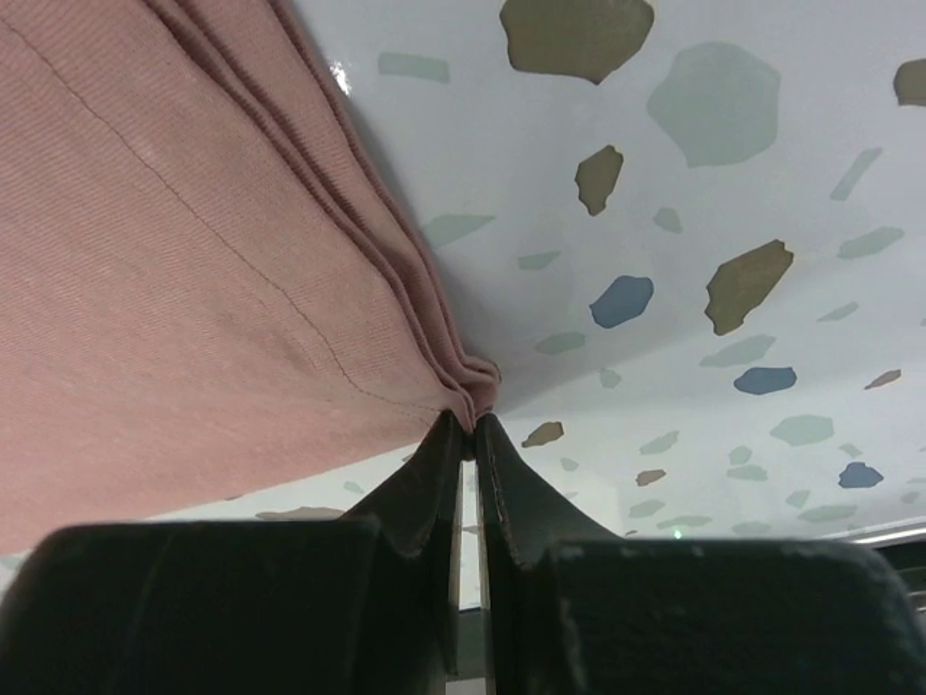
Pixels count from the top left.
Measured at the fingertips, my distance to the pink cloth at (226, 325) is 2.5 inches.
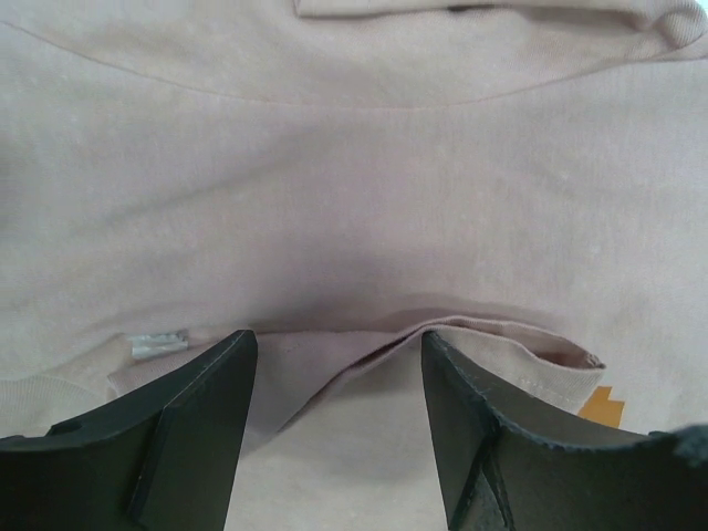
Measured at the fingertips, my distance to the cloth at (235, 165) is 2.7 inches.
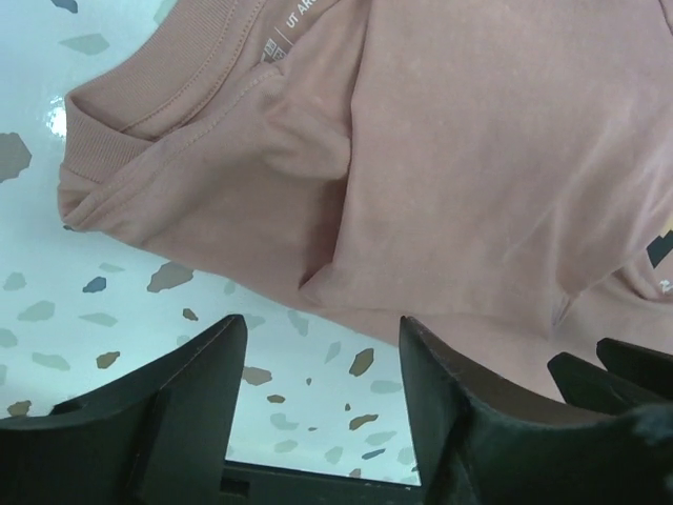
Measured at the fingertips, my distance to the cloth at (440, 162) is 4.0 inches.
